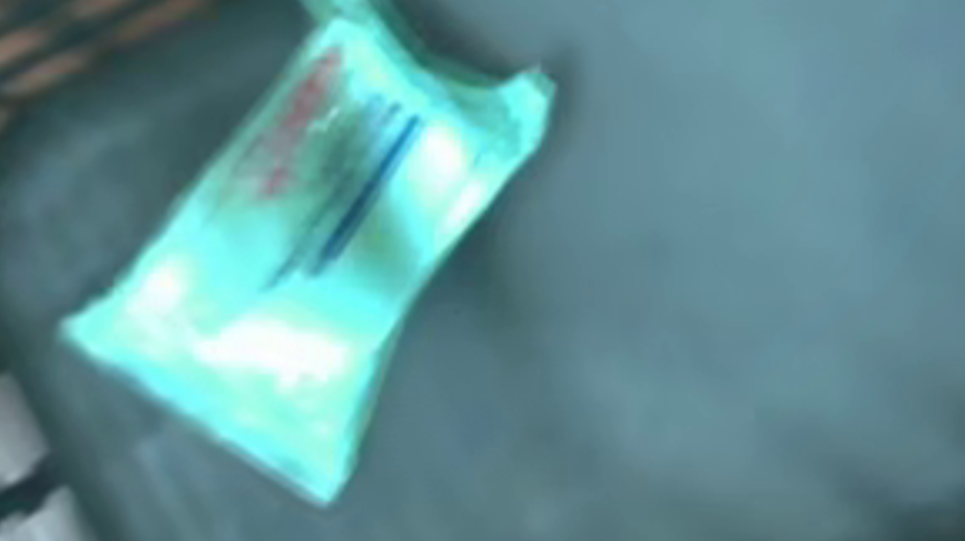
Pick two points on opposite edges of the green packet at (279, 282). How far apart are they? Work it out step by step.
Real size ~ 12.0 cm
Edges: (195, 420), (419, 56)
Size in pixels = sqrt((419 - 195)**2 + (420 - 56)**2) = 427 px
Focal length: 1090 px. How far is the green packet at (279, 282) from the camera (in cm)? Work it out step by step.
Distance = focal length * real size / size in pixels = 1090 * 12.0 / 427 = 30.6 cm
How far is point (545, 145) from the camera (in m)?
0.31
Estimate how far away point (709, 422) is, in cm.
31.3
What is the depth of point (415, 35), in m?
0.31
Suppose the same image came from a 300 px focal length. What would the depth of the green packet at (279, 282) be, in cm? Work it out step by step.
Distance = focal length * real size / size in pixels = 300 * 12.0 / 427 = 8.4 cm
